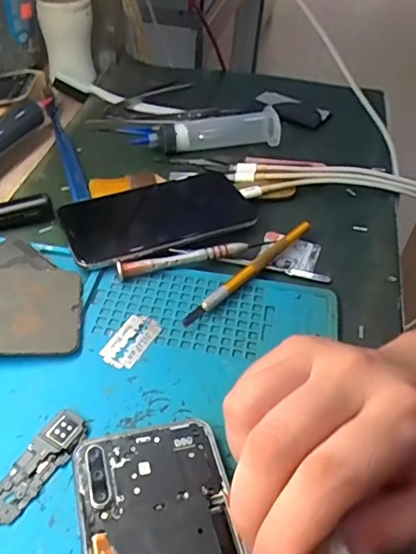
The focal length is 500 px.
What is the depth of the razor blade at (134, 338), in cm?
30.5
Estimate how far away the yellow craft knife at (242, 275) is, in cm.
34.1
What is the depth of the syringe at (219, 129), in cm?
45.7
